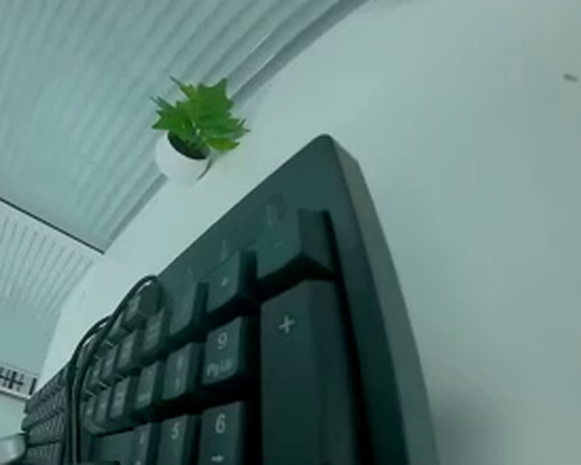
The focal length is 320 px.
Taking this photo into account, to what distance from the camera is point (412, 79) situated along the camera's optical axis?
209 mm

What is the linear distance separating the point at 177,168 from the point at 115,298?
0.643 feet

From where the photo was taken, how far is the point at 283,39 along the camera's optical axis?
374 millimetres

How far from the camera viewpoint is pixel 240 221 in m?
0.130

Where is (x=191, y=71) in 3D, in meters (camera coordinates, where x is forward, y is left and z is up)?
(0.395, 0.117, 0.210)

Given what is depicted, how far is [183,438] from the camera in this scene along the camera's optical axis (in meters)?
0.083

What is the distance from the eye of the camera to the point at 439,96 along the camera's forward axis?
185 millimetres

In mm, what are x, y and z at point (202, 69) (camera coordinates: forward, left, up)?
(394, 103, 210)

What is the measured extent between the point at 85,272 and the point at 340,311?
2.268 ft

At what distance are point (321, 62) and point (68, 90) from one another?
13.31 inches

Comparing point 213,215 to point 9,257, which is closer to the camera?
point 213,215

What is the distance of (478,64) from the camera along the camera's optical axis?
177 mm

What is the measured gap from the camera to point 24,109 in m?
0.387

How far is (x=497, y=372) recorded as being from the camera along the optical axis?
0.322ft

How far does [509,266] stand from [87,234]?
2.113ft

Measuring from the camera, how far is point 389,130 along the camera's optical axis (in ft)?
0.652

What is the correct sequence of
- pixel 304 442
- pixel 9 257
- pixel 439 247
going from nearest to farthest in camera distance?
pixel 304 442 < pixel 439 247 < pixel 9 257

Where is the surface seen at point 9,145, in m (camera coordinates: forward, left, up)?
(0.416, 0.442, 0.172)

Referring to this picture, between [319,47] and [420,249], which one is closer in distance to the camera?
[420,249]

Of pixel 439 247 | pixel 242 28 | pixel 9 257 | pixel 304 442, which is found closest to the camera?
pixel 304 442

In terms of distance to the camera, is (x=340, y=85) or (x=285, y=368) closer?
(x=285, y=368)

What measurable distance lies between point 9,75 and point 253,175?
40.5cm

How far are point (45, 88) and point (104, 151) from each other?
12.8cm
